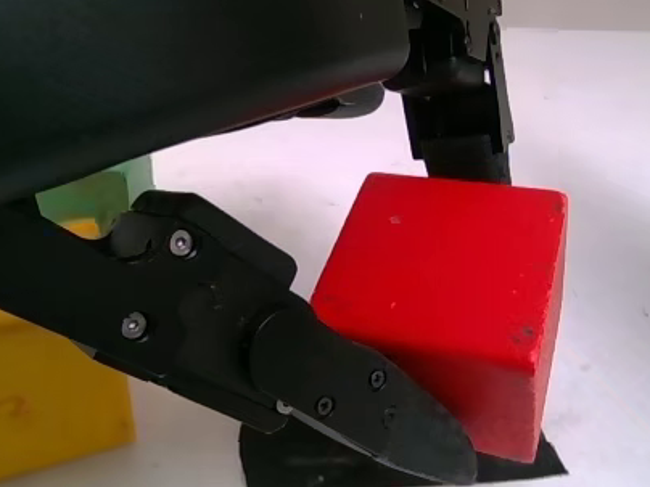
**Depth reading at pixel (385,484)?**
17 cm, roughly.

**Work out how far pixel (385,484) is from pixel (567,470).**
5 cm

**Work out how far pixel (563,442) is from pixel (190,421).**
It comes to 11 cm.

